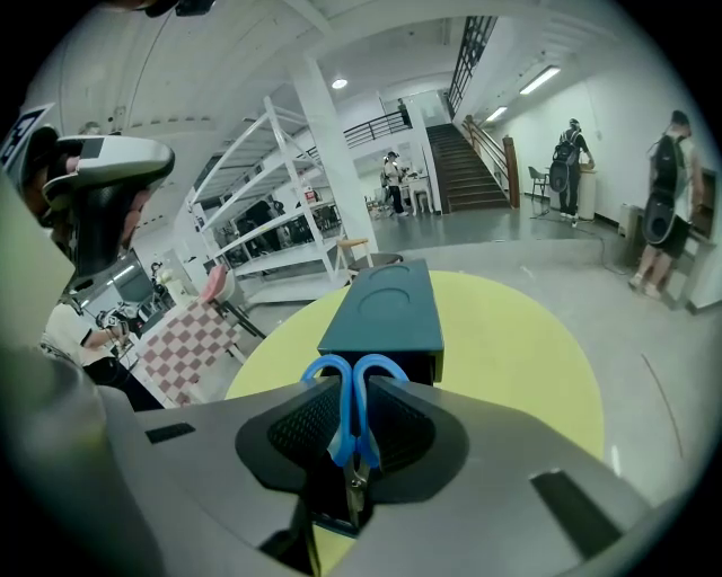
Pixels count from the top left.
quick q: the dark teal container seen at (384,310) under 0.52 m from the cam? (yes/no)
yes
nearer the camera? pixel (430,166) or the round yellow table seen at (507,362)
the round yellow table seen at (507,362)
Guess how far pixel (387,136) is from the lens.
about 4.40 m
